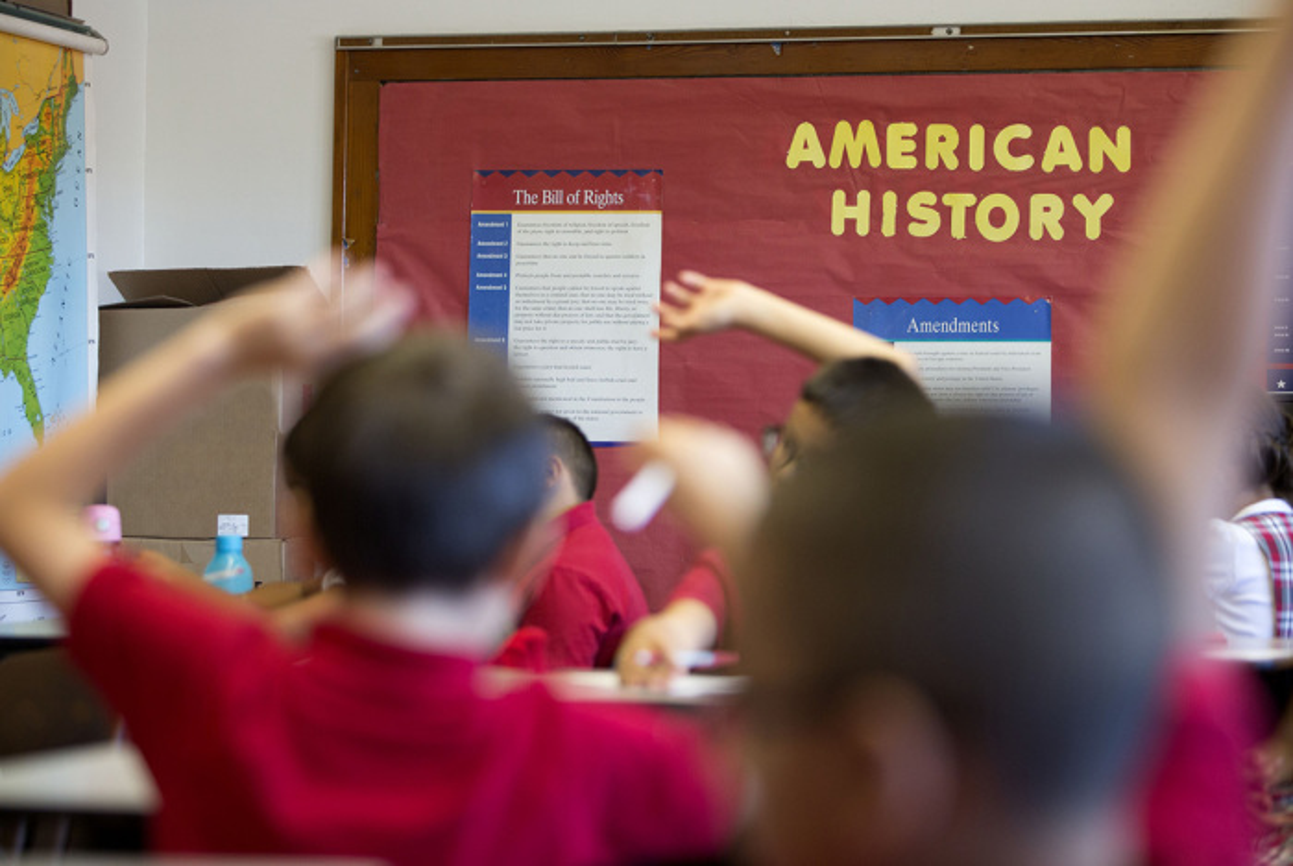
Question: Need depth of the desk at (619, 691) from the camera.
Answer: about 106.7 in

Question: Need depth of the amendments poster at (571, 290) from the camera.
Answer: about 170.0 in

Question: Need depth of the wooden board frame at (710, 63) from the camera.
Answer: about 168.7 in

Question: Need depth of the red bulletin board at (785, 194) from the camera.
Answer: about 168.2 in

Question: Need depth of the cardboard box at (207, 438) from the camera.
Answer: about 163.7 in

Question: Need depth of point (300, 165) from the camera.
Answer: about 174.3 in

